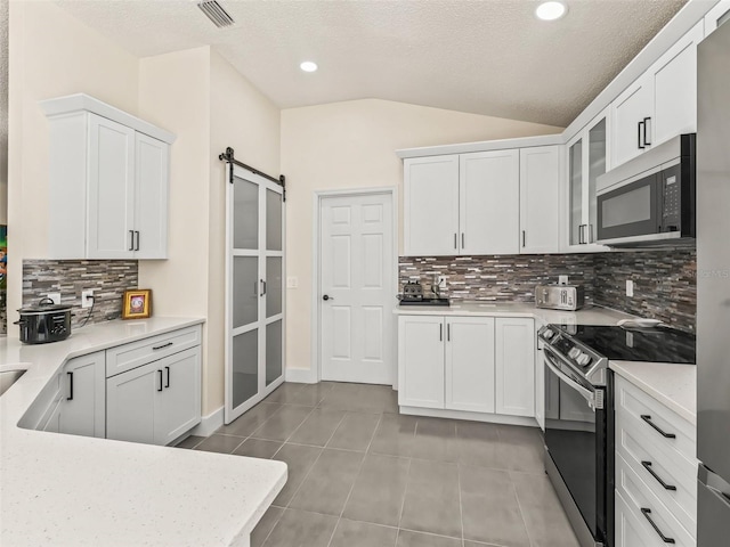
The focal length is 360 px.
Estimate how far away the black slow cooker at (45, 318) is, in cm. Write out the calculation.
Endpoints: (14, 323), (71, 323)
True size ≈ 31.7 cm
Size in pixels = 71 - 14 = 57 px
Distance = focal length · true size / size in pixels = 360 · 31.7 / 57 = 200.2 cm
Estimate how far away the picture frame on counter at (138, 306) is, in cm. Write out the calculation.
Endpoints: (136, 288), (136, 319)
True size ≈ 24.0 cm
Size in pixels = 319 - 288 = 31 px
Distance = focal length · true size / size in pixels = 360 · 24.0 / 31 = 278.7 cm
